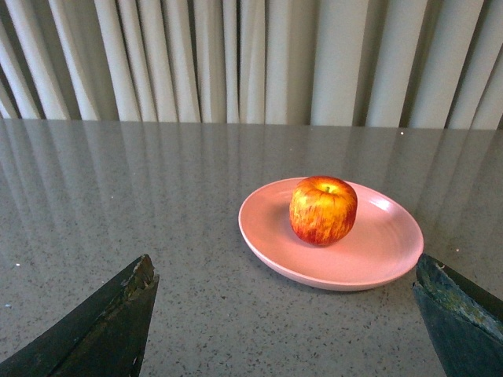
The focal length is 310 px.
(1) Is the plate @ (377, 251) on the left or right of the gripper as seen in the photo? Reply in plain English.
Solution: Measured against the claw, the plate lies right.
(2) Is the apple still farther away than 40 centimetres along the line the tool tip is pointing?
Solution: no
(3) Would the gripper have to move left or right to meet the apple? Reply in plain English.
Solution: The lateral correction needed for the apple is to the right.
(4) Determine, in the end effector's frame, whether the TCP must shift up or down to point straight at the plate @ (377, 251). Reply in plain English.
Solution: For pointing at the plate @ (377, 251), the required vertical shift in gripper coordinates is down.
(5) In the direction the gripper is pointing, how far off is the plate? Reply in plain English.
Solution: Ignoring sideways offset, the plate is ahead of the fingertips along the tool axis by 17.7 centimetres.
